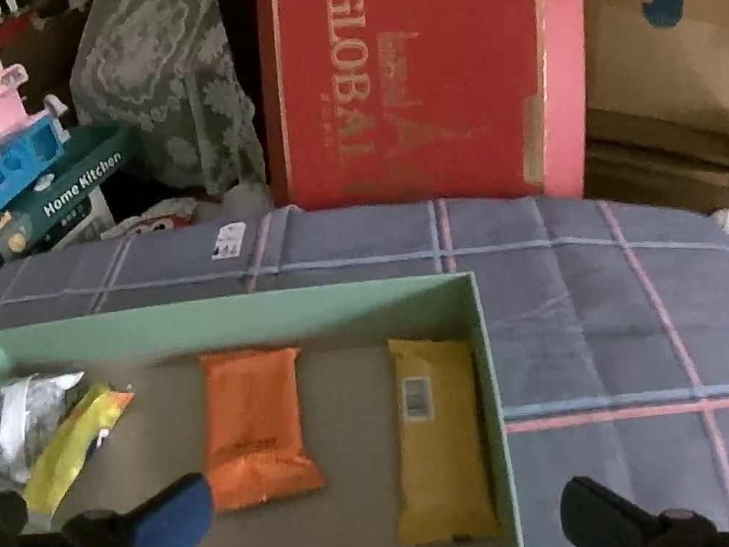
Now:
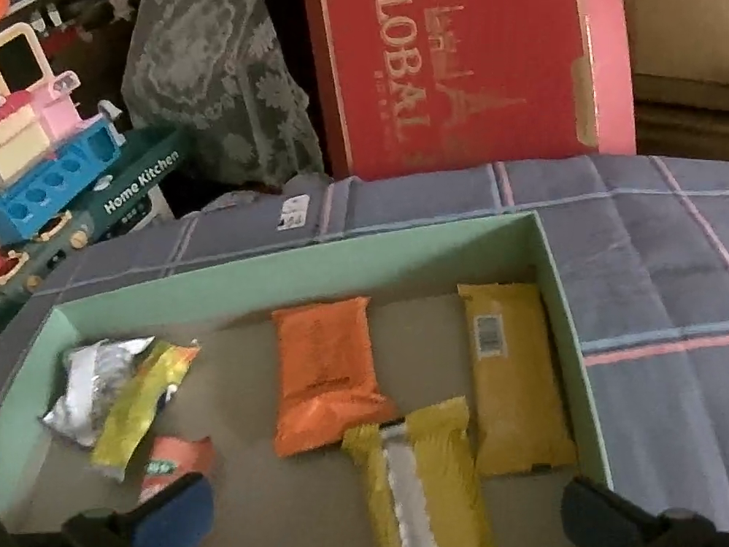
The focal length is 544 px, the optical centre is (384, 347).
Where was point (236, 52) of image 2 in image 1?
[186, 55]
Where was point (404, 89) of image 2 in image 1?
[350, 115]
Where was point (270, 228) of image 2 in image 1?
[205, 256]
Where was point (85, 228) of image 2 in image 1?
[23, 231]
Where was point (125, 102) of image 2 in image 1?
[72, 97]
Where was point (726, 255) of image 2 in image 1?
[665, 316]
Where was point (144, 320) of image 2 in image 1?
[75, 354]
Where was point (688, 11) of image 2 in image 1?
[651, 50]
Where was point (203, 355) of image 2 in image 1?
[136, 400]
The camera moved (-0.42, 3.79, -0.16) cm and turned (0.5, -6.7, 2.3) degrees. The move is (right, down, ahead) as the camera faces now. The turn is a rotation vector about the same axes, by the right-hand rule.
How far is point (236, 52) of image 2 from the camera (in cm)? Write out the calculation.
Same point in image 1: (186, 55)
Lens distortion: too large to triangulate
Depth ≈ 82.6 cm
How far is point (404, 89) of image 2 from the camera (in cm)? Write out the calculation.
Same point in image 1: (350, 115)
Lens distortion: too large to triangulate
Depth ≈ 52.3 cm
